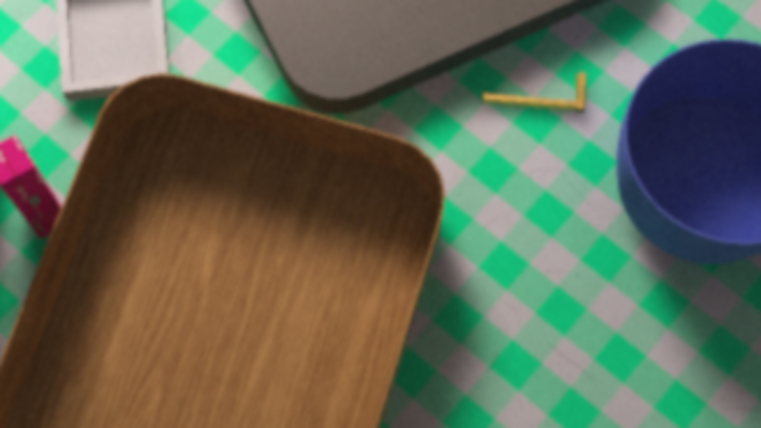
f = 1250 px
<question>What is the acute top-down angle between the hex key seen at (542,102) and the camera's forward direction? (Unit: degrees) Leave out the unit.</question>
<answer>88</answer>
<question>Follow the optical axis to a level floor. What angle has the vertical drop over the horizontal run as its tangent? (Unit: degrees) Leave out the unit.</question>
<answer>70</answer>
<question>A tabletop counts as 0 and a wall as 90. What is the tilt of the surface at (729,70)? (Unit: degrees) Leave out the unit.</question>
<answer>82</answer>
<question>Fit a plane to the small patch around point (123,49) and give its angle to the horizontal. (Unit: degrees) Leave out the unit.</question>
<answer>0</answer>
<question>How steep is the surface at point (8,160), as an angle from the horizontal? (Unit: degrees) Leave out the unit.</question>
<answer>0</answer>
